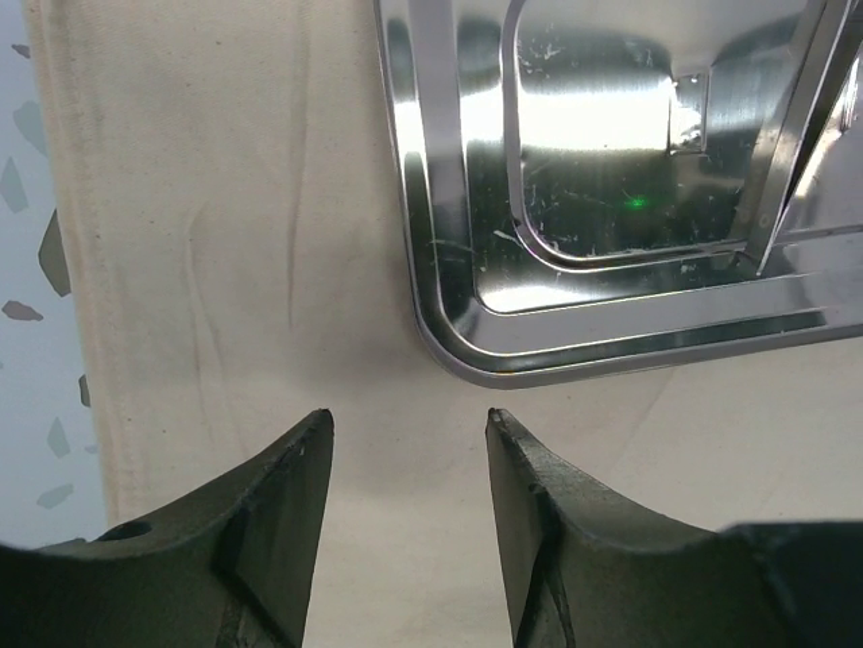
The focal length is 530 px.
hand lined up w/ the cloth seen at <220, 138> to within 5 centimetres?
no
